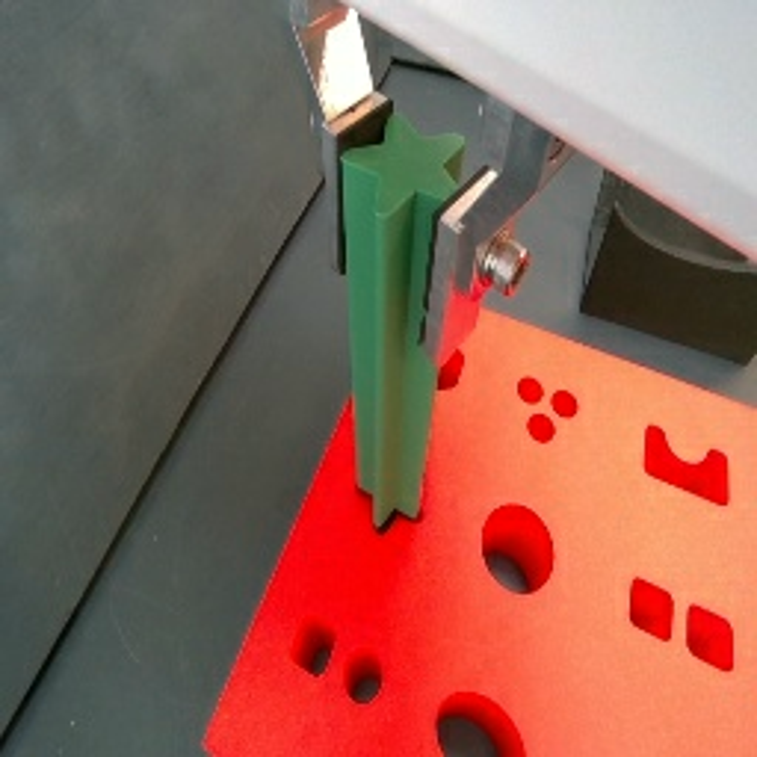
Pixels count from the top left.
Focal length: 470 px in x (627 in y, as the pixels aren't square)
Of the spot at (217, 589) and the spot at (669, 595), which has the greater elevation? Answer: The spot at (669, 595).
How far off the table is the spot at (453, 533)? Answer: 5 cm.
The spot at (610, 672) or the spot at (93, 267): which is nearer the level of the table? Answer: The spot at (610, 672).
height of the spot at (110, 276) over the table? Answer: 7 cm.
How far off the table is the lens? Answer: 28 cm.
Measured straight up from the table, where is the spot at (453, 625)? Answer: 5 cm.
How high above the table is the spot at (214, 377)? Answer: 0 cm.
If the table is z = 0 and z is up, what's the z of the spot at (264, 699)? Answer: 5 cm.
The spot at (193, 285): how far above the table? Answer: 4 cm.
